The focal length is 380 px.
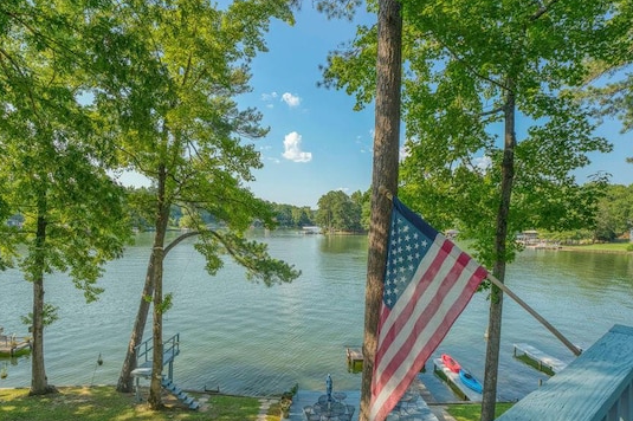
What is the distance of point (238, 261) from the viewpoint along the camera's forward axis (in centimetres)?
1223

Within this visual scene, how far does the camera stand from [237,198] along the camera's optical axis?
10.9m

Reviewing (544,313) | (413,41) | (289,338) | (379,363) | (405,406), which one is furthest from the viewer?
(544,313)

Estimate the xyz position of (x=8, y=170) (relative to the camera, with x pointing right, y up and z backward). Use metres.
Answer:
(-7.01, 0.90, -8.18)

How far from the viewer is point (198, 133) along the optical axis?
9980 millimetres

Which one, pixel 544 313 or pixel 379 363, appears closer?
pixel 379 363

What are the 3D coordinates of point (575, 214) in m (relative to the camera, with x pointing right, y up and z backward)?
(5.32, -0.09, -8.16)

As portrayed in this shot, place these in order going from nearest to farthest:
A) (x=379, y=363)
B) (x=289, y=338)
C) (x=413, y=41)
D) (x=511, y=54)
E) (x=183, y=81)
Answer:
(x=379, y=363)
(x=511, y=54)
(x=413, y=41)
(x=183, y=81)
(x=289, y=338)

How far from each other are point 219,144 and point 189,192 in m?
1.75

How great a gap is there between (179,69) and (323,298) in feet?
83.8

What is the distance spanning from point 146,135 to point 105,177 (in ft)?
2.95

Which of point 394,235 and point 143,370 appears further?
point 143,370

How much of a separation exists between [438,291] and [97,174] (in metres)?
5.03

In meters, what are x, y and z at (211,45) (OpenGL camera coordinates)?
(-2.81, 4.38, -9.92)

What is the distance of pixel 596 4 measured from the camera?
22.3 feet

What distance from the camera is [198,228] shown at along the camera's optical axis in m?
11.7

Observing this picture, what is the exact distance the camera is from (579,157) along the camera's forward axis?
814 centimetres

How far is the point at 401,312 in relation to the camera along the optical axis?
12.8ft

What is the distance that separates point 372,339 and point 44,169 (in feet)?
18.1

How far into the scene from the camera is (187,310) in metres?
28.0

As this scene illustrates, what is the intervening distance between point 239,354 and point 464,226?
15359 millimetres

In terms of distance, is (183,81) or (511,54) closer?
(511,54)

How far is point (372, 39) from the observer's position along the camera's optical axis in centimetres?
726
